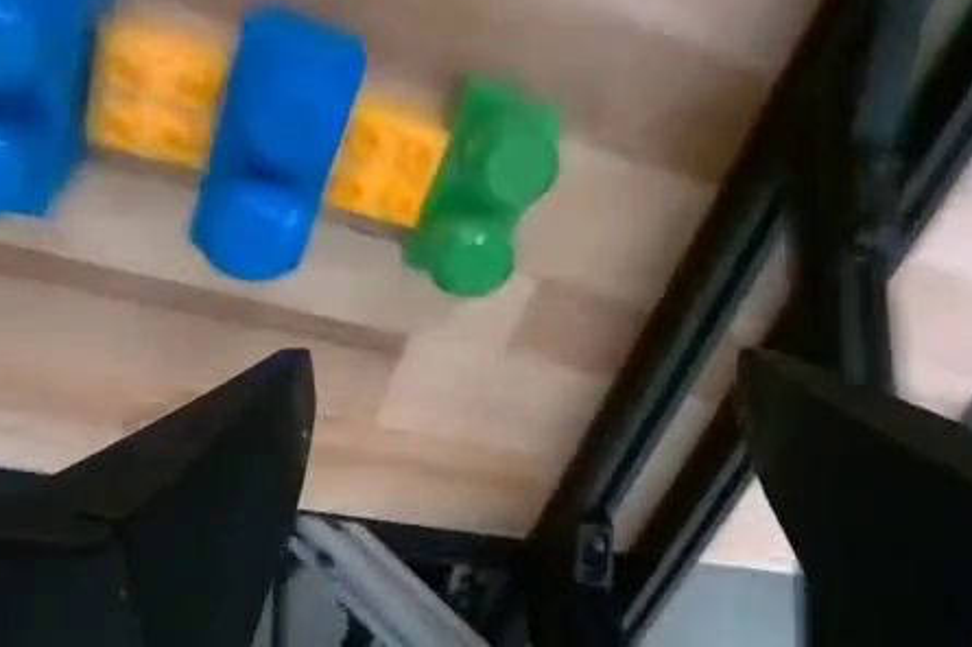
- forward reach from the jaw tips to the yellow block at (398, 136): 10.1 cm
- the yellow block at (398, 136) L-R distance from jaws: left: 3.0 cm
- TCP delta to the blue block at (302, 60): left: 4.9 cm; up: 4.0 cm; forward: 7.4 cm
- Up/down (gripper camera) from the gripper's centerline to the yellow block at (398, 136): up
- the green block at (501, 167) camera range: 20.1 cm
- sideways and up-down TCP shift to the green block at (501, 167): left: 0.1 cm; up: 0.8 cm
